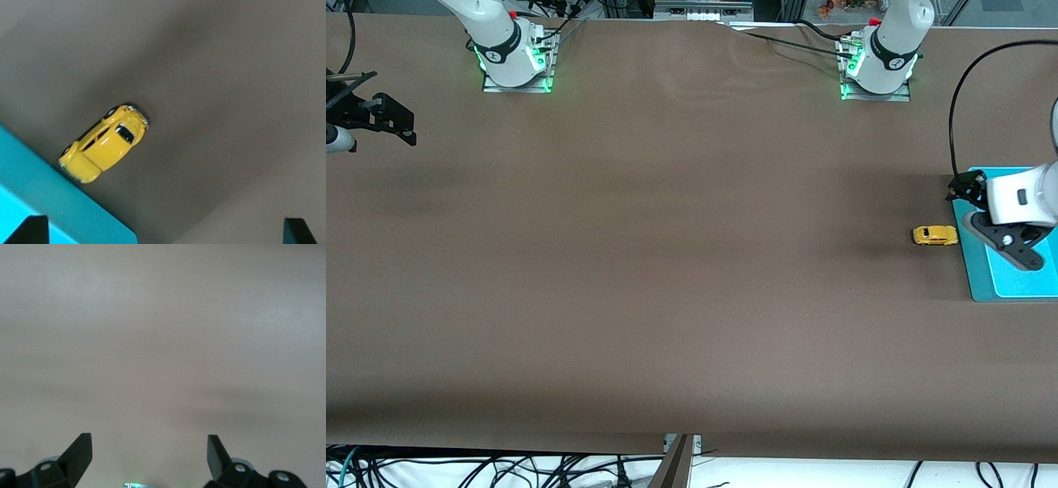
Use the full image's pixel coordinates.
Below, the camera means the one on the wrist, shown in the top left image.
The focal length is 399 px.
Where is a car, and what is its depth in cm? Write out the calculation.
Position in the image: (104, 143)
Edges: (70, 173), (141, 113)
Apparent size = √((141 - 70)² + (173 - 113)²) = 93 px
Actual size ≈ 10.6 cm
Distance from the camera = focal length · actual size / apparent size = 399 · 10.6 / 93 = 45.5 cm
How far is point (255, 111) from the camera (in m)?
0.491
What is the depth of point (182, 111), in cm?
47.4
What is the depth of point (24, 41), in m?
0.414
